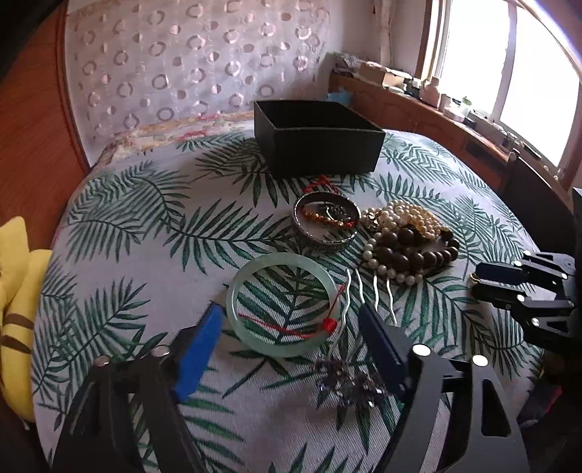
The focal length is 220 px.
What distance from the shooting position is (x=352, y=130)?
19.8 cm

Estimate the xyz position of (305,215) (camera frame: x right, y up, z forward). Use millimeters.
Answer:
(12, 27, 188)

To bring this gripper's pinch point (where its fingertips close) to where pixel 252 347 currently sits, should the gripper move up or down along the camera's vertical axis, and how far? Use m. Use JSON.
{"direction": "down", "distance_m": 0.023}

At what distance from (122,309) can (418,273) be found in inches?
8.87

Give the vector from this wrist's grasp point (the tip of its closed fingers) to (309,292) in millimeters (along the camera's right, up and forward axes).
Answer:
(12, 5, 16)

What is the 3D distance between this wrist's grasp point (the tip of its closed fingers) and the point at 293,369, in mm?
38

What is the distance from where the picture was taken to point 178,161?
249 mm

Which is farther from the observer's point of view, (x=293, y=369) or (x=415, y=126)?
(x=415, y=126)

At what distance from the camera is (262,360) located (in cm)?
11.5

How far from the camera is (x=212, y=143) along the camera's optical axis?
28.4cm

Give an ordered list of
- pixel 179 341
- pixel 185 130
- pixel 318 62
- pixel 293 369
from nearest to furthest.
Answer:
pixel 179 341 → pixel 293 369 → pixel 185 130 → pixel 318 62

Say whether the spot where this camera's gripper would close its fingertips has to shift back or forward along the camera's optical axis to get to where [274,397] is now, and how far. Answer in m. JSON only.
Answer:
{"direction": "back", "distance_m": 0.028}

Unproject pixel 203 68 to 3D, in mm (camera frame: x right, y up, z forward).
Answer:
(-729, 1494, 1322)

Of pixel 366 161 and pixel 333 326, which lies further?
pixel 366 161

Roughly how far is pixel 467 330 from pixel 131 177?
39.5cm

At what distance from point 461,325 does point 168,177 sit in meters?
0.33

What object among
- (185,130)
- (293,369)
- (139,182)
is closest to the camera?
(293,369)

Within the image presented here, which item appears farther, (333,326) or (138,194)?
(138,194)

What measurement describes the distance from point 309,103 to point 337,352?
1.018 feet

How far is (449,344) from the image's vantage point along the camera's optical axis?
122 millimetres

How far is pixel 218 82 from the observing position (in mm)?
1472

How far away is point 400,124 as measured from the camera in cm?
129.7

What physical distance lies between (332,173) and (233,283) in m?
0.16

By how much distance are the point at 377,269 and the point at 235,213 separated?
127 mm

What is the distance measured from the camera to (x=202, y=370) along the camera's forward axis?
3.21 inches

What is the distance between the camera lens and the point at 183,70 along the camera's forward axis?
125.2cm

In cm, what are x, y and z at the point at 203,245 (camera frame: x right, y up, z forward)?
(-6.8, 0.1, 16.5)
